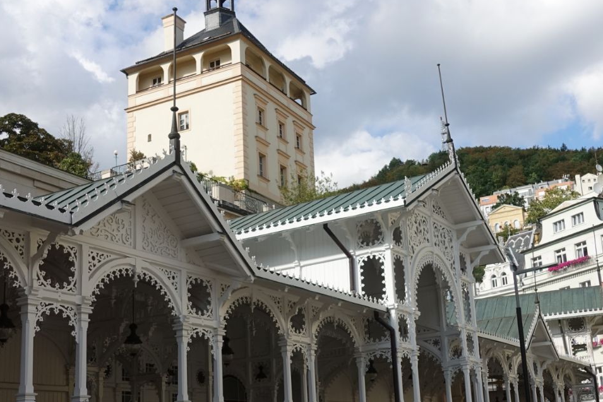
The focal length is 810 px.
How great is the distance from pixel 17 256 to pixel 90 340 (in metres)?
7.05

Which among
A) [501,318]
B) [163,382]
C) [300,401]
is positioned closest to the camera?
[163,382]

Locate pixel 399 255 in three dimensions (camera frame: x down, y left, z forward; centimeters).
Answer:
(152, -270, 2207)

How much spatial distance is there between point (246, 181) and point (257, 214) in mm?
22566

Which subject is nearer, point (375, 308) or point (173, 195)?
point (173, 195)

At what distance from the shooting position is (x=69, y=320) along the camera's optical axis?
13656 mm

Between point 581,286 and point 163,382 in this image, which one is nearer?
point 163,382

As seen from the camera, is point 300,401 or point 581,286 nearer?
point 300,401

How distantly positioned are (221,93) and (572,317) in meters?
30.2

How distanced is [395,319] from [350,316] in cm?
124

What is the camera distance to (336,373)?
2518 cm

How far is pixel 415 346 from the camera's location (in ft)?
73.3

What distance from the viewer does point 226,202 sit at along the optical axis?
35.4m

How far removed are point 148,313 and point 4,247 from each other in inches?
232

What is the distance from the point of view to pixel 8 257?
39.7ft

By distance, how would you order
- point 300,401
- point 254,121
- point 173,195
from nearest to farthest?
point 173,195 → point 300,401 → point 254,121

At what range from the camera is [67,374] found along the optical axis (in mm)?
18001

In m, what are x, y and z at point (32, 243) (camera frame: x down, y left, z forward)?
(0.66, 4.08, 12.54)

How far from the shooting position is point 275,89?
56.5 m

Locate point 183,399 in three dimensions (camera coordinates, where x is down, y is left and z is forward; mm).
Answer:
(3647, 2156, 14732)

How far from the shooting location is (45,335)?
17601mm

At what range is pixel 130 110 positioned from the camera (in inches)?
2222

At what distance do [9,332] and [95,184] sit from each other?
3.08m
